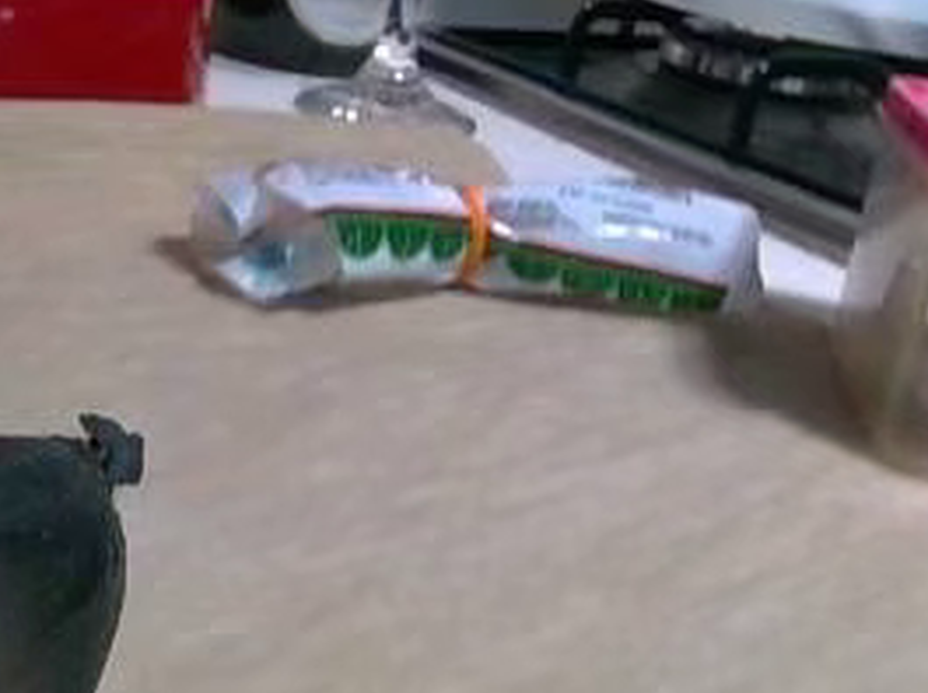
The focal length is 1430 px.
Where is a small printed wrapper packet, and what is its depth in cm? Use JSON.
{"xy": [288, 229], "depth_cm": 31.5}
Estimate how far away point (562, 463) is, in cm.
26.4
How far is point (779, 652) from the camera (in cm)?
21.6
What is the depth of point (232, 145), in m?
0.398
